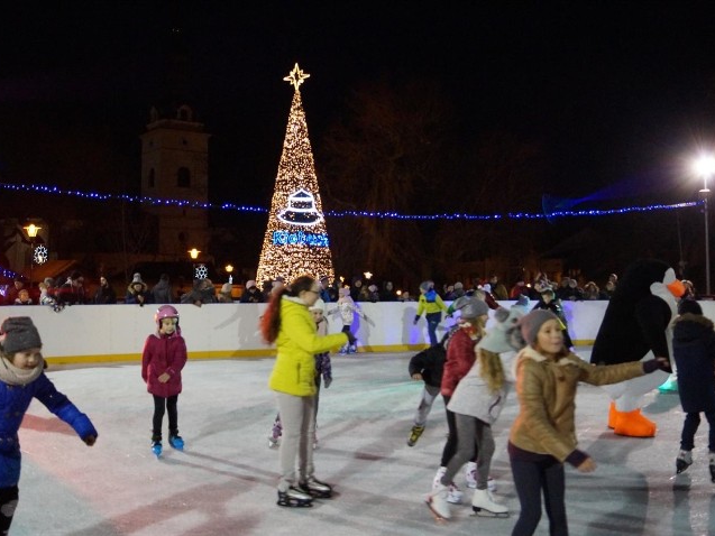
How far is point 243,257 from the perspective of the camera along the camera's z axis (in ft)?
150

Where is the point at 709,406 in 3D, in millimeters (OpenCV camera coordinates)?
(2419, 953, 5624)

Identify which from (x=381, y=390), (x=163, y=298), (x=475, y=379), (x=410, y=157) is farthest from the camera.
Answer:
(x=410, y=157)

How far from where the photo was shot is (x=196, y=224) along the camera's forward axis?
51.6 metres

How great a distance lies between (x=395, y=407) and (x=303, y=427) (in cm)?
396

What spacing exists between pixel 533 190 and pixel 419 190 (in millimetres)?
4300

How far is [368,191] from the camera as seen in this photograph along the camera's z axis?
1130 inches

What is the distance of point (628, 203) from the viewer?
3410 cm

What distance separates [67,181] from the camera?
34.6 meters

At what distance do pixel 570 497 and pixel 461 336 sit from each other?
50.4 inches

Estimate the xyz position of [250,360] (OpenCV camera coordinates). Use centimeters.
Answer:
(-187, 162, 1394)

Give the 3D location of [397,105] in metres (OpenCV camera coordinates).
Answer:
(1.44, -5.79, 28.68)

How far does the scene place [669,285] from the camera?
7933 mm

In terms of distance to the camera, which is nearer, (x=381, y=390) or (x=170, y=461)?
(x=170, y=461)

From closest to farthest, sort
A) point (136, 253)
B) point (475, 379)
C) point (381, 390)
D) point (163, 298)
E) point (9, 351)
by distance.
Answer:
point (9, 351) < point (475, 379) < point (381, 390) < point (163, 298) < point (136, 253)

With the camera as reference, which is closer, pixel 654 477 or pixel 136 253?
pixel 654 477

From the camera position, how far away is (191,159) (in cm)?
5539

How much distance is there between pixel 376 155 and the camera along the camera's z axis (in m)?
28.6

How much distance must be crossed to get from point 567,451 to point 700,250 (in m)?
31.4

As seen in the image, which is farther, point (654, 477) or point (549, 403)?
point (654, 477)

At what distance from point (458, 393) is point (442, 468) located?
524mm

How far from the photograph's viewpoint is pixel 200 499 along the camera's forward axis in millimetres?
5091

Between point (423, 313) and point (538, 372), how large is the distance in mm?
11620
